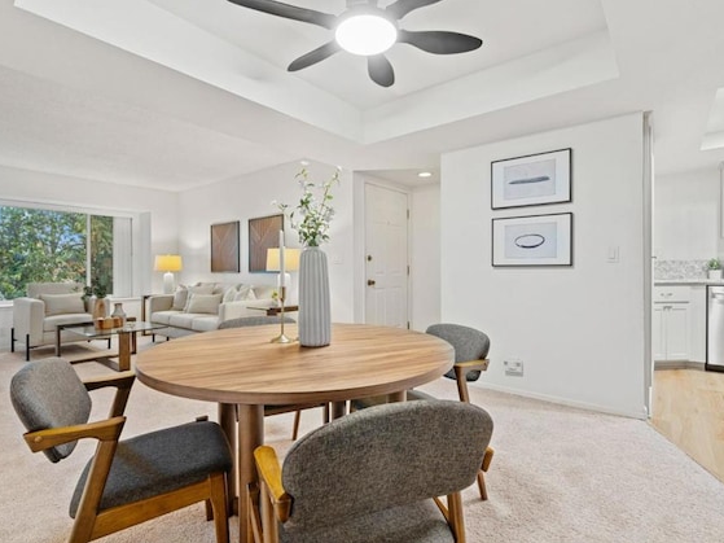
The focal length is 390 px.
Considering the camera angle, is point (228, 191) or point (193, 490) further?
point (228, 191)

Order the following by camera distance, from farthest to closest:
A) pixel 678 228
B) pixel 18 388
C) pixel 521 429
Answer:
pixel 678 228 > pixel 521 429 > pixel 18 388

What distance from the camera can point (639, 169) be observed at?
2.69 meters

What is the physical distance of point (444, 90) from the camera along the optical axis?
3.00m

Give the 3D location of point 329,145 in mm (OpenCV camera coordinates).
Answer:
(-292, -1138, 3553)

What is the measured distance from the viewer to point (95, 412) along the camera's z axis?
2.93m

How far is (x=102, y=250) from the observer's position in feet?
20.9

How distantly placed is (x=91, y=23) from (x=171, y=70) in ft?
1.30

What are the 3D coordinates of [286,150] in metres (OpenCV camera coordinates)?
(-0.72, -1.16, 3.77)

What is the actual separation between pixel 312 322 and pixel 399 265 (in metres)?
3.72

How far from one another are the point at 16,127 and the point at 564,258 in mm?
5257

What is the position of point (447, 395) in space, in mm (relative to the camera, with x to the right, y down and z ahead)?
(703, 1021, 3202)

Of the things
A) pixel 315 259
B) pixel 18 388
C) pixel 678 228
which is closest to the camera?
pixel 18 388

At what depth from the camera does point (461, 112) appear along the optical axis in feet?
9.48

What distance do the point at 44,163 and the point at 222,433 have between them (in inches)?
223

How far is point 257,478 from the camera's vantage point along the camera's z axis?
1.19m

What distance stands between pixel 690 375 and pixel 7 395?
6.21 meters

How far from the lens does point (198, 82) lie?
2.34m

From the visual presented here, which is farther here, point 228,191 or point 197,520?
point 228,191

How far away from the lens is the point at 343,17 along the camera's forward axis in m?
1.68

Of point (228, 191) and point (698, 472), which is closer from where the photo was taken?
point (698, 472)

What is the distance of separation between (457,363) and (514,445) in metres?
0.94

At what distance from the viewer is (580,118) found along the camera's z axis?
283 cm
